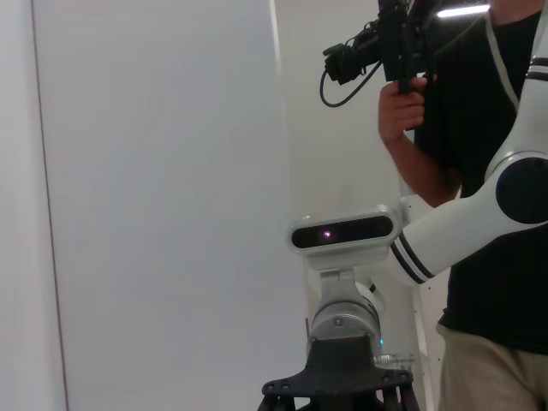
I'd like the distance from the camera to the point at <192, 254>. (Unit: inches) 30.6 inches.
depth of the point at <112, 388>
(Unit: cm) 77.8 centimeters.
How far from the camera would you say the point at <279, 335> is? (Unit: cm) 76.2 centimeters.
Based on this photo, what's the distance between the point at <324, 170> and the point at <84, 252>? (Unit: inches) 38.4 inches.
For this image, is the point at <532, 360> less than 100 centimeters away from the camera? Yes.
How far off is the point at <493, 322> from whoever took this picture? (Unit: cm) 87.6 centimeters.
